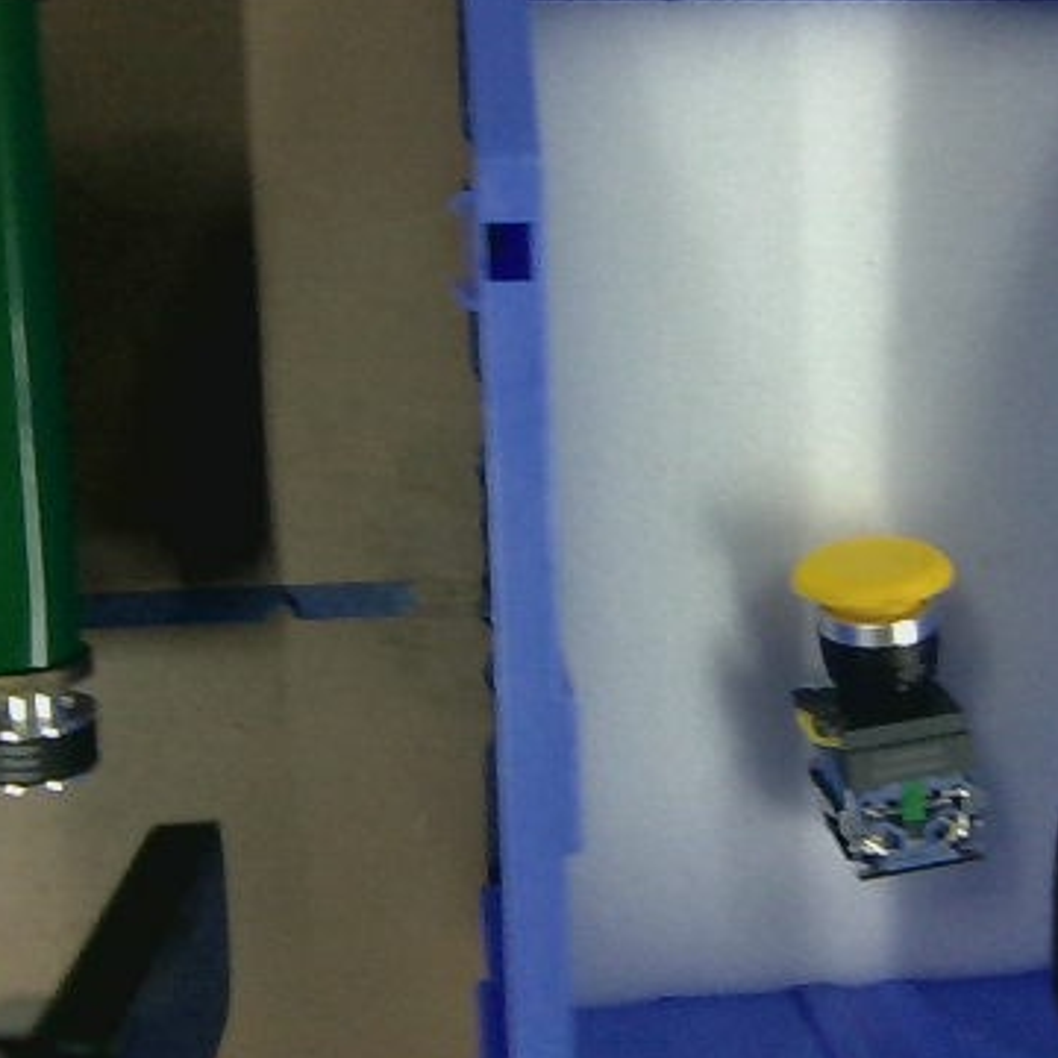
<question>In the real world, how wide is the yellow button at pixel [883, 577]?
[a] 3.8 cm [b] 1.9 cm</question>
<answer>a</answer>
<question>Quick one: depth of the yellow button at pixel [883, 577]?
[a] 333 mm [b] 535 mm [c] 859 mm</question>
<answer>a</answer>
